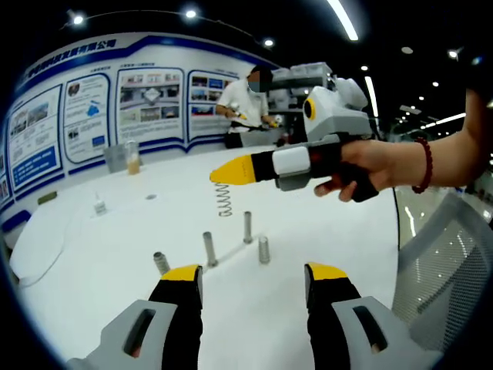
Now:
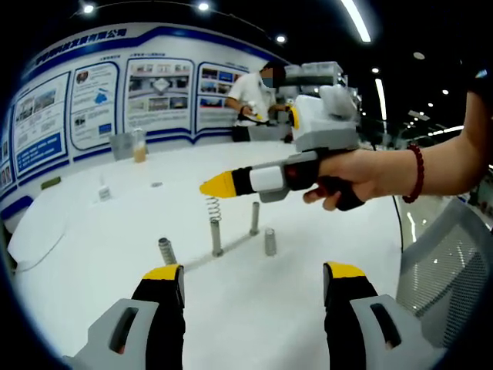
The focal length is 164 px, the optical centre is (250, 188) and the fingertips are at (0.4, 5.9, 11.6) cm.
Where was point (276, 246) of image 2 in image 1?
[270, 254]
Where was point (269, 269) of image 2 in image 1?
[264, 276]
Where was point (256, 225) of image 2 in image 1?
[250, 234]
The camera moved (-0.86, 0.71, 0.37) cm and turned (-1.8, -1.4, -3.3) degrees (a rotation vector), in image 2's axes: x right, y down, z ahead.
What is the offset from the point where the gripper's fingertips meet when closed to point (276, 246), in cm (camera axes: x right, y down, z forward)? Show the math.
Same point in image 1: (270, 254)
Lens distortion: small
Corrected for the turn = (270, 254) rotated by (1.8, 1.4, 3.3) degrees = (270, 249)
Shift in x = 270 - 276 = -6 px, too small to triangulate
Depth by eye ≈ 24.7 cm
Right of the camera ≈ 4.1 cm
Down from the camera ≈ 9.2 cm
From the fingertips = (right, down, depth) - fingertips = (4.1, 9.2, 24.7) - (0.4, 5.9, 11.6) = (3.7, 3.3, 13.1) cm
Would closing now pinch that exact spot? no
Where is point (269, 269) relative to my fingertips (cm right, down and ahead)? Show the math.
Same point in image 1: (264, 276)
Lens distortion: too large to triangulate
Depth by eye ≈ 20.4 cm
Right of the camera ≈ 2.6 cm
Down from the camera ≈ 11.0 cm
From the fingertips = (right, down, depth) - fingertips = (2.6, 11.0, 20.4) - (0.4, 5.9, 11.6) = (2.2, 5.1, 8.8) cm
Would closing now pinch that exact spot? no
